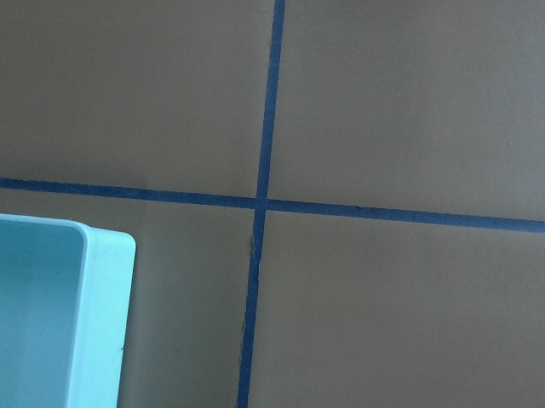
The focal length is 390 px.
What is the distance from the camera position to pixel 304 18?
0.38m

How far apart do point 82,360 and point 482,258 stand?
0.34 meters

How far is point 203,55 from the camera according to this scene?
383 millimetres

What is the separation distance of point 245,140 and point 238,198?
0.06 meters

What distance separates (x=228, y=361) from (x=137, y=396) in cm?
9.0

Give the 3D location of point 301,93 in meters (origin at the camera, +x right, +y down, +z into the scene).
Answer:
(0.027, -0.105, 0.375)

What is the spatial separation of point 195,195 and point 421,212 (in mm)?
210

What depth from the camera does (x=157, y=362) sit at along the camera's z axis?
362 millimetres

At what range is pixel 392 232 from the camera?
14.19 inches

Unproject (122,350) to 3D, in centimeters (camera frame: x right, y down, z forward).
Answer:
(-13.8, 13.5, 35.9)

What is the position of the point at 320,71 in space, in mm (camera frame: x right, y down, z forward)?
(45, -125, 376)

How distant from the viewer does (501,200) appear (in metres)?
0.36

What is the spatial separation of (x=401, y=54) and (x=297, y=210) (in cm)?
17.7

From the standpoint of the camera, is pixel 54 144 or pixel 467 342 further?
pixel 54 144

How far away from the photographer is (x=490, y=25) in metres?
0.37

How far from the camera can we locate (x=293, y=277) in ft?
1.19

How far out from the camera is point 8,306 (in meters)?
0.37

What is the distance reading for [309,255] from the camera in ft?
1.19

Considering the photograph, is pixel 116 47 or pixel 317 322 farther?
pixel 116 47

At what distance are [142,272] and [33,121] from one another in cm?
18.5

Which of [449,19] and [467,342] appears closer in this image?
[467,342]
